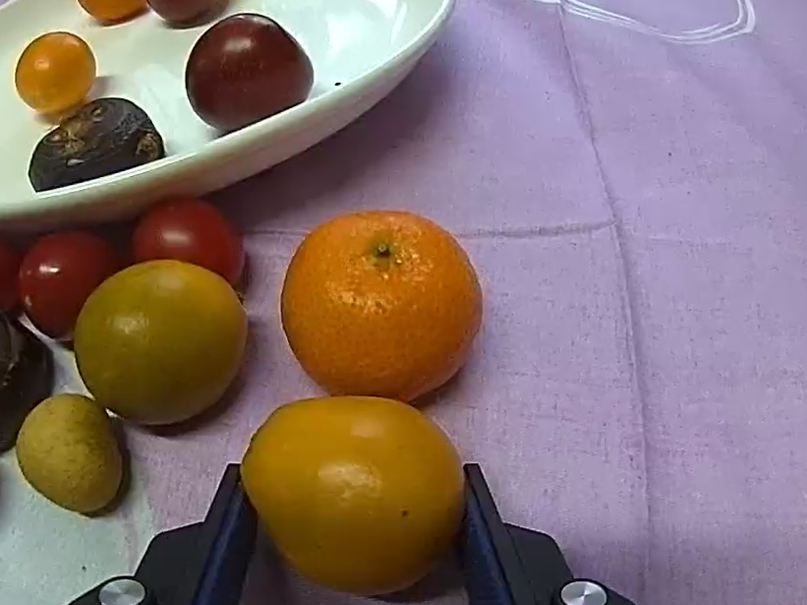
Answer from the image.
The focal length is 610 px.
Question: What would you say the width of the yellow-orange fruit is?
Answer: Roughly 0.038 m

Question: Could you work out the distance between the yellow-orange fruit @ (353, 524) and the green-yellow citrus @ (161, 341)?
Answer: Roughly 0.057 m

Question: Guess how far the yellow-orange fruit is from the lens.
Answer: Roughly 0.096 m

